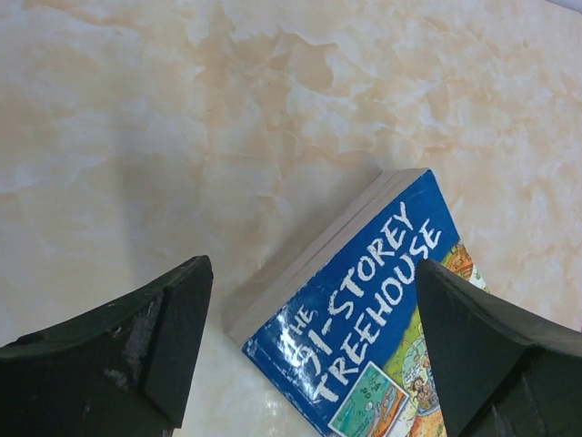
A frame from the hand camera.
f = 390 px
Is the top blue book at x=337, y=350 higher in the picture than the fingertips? No
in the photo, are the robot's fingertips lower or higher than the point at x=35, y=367 Higher
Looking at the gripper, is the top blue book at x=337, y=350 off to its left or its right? Right
